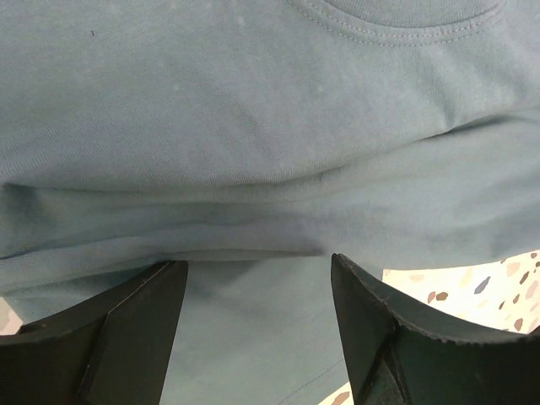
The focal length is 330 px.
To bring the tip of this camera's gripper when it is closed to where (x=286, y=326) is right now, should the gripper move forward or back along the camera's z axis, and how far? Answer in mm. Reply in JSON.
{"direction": "forward", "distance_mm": 44}

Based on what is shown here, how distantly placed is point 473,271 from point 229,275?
8.05 inches

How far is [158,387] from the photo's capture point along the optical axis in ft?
0.37

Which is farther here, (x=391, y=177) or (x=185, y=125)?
(x=391, y=177)

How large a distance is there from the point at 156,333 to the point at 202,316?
55 mm

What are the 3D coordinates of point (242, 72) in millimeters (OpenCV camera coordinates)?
(-12, -49, 120)

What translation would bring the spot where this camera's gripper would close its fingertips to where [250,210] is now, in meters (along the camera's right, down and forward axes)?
(-0.003, -0.022, 0.000)

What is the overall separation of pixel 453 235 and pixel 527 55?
11.1 centimetres

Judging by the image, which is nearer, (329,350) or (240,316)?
(240,316)

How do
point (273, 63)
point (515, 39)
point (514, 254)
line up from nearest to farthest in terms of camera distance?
point (273, 63) → point (515, 39) → point (514, 254)

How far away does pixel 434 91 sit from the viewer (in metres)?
0.15

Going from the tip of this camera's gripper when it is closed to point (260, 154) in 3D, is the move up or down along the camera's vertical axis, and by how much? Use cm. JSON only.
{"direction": "up", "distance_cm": 4.4}

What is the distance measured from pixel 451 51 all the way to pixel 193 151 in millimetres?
122

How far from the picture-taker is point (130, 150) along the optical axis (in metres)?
0.11

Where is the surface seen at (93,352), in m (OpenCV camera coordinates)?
(-0.040, 0.032, 0.072)

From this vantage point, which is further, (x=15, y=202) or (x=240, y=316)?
(x=240, y=316)

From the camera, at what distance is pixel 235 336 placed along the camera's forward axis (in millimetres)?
177

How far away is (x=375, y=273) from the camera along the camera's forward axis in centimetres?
20.4

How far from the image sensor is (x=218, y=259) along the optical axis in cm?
15.1

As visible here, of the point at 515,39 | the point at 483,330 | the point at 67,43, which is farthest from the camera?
the point at 515,39

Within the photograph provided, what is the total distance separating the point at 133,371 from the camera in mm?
92

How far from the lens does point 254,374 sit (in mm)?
195

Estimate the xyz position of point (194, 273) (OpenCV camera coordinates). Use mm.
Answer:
(-38, 32, 153)

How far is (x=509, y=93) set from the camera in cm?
16.3

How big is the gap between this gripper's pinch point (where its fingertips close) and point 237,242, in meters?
0.01

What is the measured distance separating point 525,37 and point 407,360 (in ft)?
0.56

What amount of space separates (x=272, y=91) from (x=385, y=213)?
9.8cm
